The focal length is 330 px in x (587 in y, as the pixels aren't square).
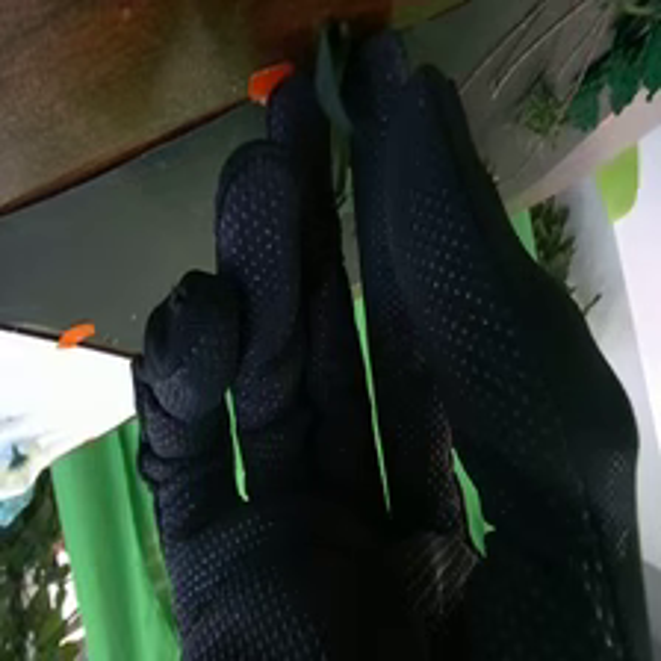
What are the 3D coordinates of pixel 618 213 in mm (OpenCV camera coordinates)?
(2048, -463, 2375)

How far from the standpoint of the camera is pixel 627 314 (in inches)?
93.77

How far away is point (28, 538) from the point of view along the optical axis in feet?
7.553

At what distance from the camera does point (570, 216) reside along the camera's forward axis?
2574mm

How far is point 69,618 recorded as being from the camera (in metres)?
2.501

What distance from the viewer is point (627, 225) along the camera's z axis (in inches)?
93.91

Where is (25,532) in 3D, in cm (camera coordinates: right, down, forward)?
(-213.0, 79.4, 228.5)

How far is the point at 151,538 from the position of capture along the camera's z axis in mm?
1282

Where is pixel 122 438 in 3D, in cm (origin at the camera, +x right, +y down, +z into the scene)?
(-82.8, 24.3, 129.7)

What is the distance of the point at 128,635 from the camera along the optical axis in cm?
124.4

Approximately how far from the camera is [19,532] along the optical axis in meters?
2.264

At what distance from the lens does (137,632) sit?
1.247m
